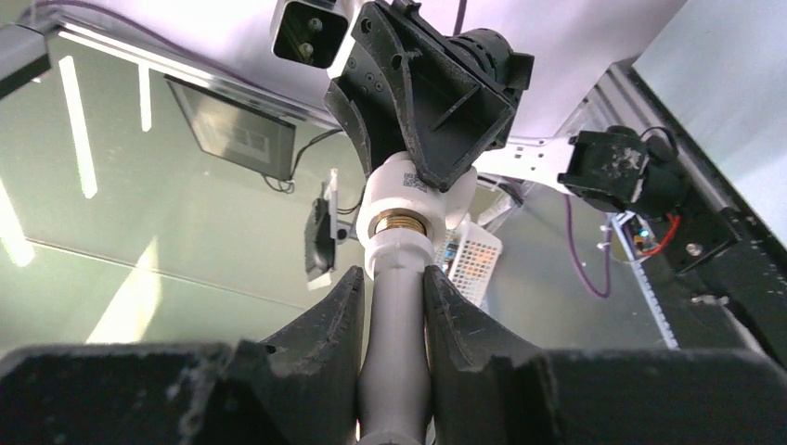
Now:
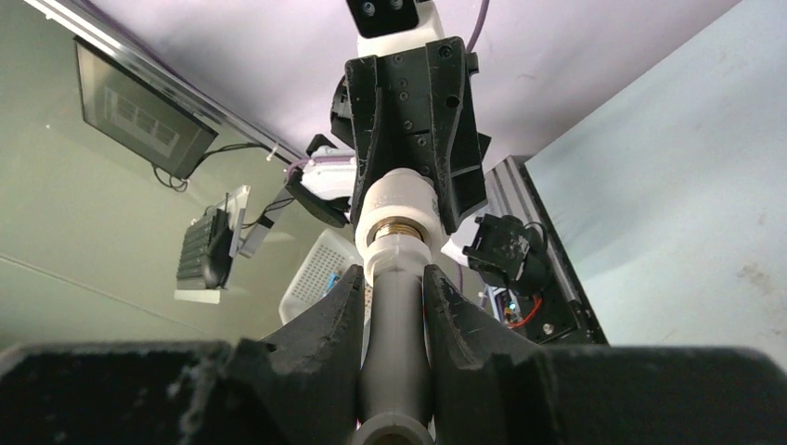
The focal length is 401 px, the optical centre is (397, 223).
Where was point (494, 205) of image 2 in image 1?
[600, 121]
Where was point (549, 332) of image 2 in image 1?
[697, 253]
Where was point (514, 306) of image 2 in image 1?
[646, 232]
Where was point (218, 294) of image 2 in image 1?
[330, 275]
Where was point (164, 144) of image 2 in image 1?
[261, 151]
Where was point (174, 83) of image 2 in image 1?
[258, 94]
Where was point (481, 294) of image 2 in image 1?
[603, 227]
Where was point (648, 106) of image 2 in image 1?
out of view
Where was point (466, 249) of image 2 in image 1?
[561, 177]
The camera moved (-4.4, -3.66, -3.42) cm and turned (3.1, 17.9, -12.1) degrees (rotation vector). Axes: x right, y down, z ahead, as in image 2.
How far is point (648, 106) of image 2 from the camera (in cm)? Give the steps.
Same point in image 1: out of view, so can't triangulate
Estimated depth ≈ 62.7 cm
